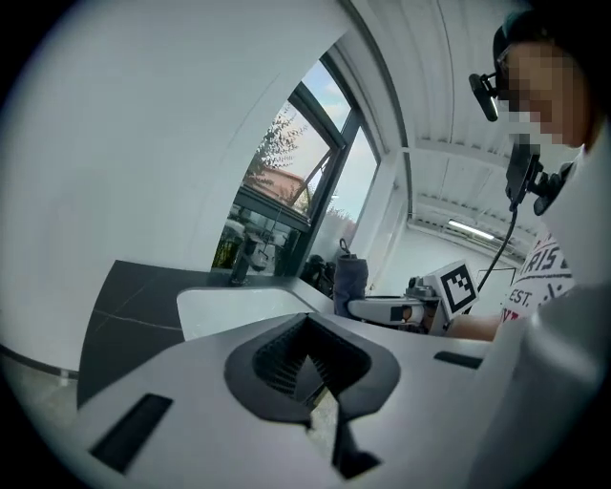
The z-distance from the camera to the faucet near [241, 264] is 19.1 inches.
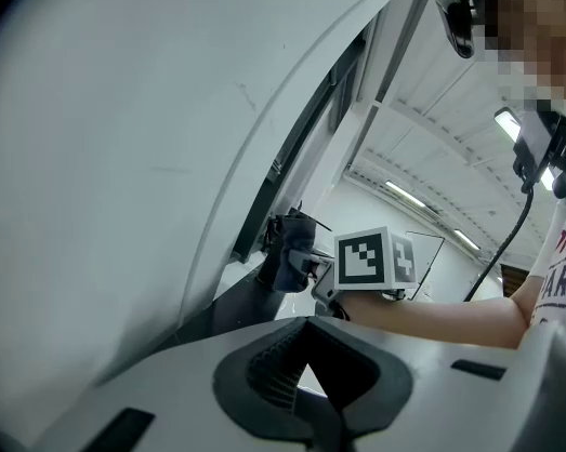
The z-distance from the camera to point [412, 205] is 153.0 inches.
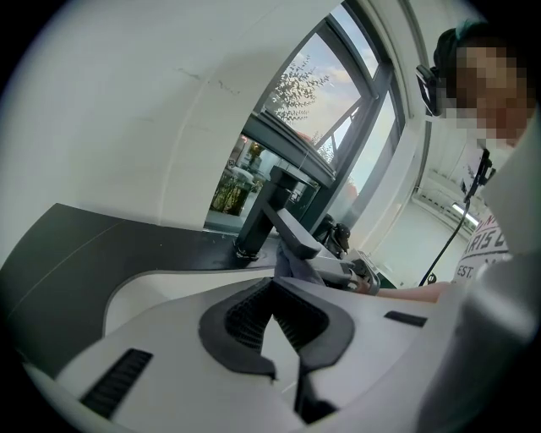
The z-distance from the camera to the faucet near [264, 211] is 8.6 inches.
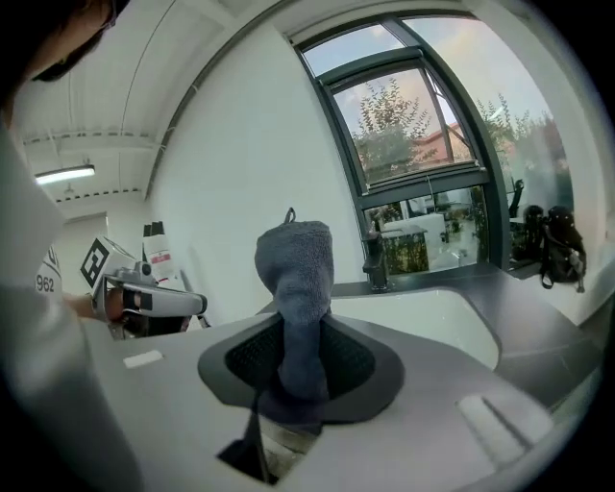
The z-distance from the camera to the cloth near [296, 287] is 3.5 inches.
